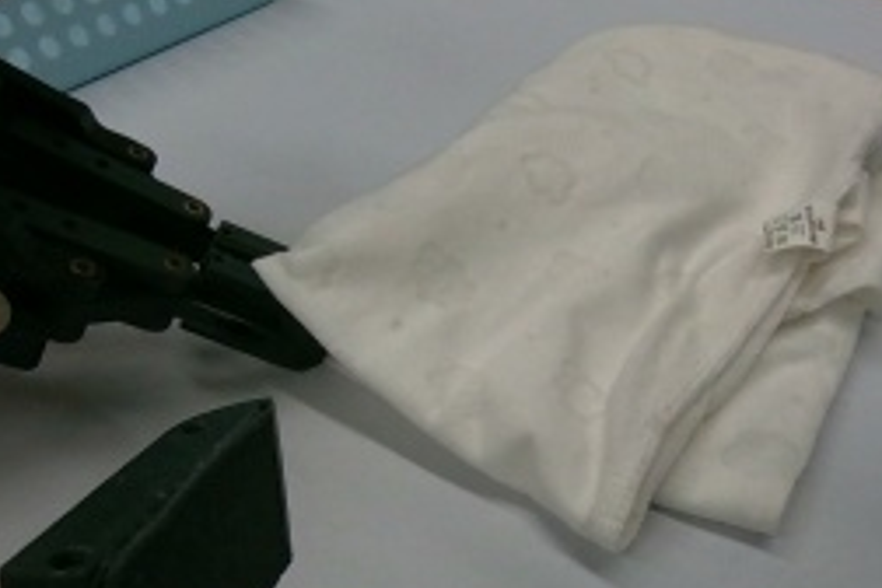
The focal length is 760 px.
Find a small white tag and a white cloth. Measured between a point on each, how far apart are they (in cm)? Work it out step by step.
Small white tag: pixel (796, 232), depth ~ 20.4 cm
White cloth: pixel (554, 295), depth ~ 19.6 cm
Gap across the image ~ 6.7 cm
Depth gap = 20.4 - 19.6 = 0.8 cm
Distance = sqrt(gap across the image**2 + depth gap**2) = sqrt(6.7**2 + 0.8**2) = 6.7 cm
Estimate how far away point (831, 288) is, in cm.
20.5
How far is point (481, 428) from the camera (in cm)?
18.1
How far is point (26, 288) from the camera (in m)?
0.17
